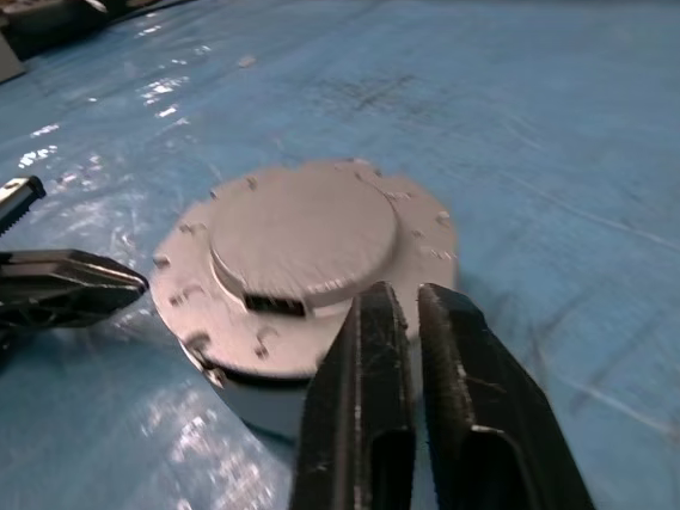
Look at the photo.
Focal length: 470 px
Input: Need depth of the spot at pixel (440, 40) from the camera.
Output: Somewhere near 0.379 m.
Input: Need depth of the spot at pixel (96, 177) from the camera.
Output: Somewhere near 0.334 m.
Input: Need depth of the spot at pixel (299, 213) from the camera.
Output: Somewhere near 0.135 m.
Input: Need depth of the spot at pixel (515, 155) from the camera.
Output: Somewhere near 0.232 m.
